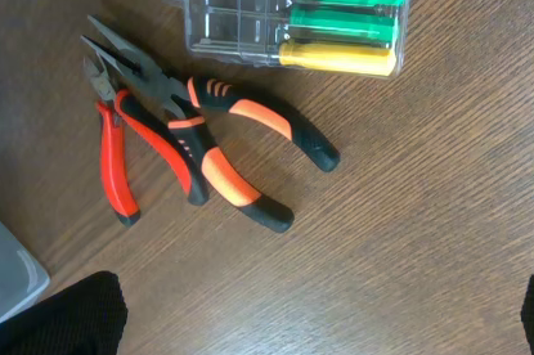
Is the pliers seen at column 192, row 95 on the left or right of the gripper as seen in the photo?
Left.
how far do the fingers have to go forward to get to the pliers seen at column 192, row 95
14.5 cm.
